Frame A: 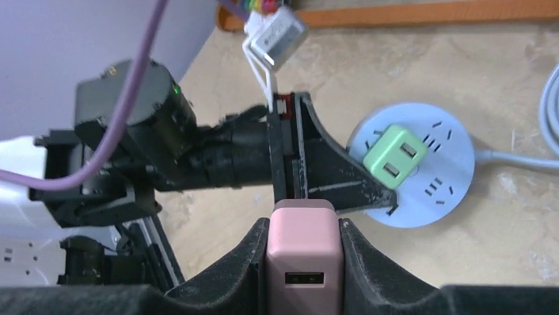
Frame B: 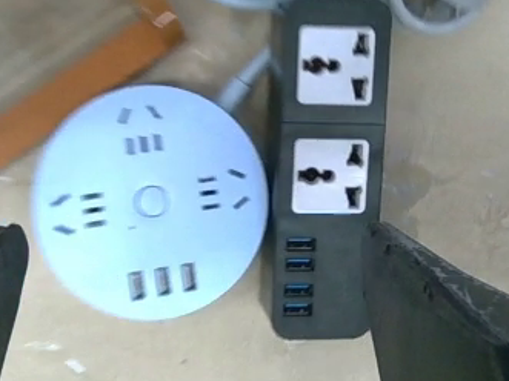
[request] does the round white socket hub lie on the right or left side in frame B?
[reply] left
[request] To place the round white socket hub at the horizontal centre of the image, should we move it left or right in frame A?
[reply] left
